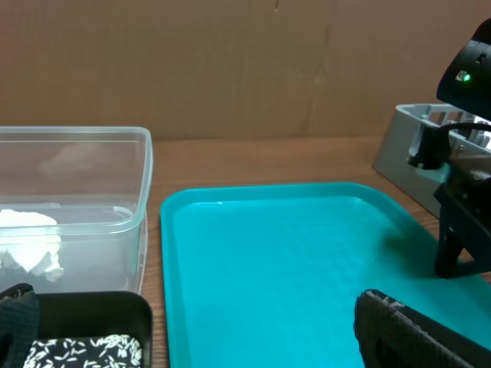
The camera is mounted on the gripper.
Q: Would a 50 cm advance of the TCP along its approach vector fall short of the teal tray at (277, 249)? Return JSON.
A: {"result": false}
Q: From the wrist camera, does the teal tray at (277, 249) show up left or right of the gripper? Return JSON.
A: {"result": "right"}
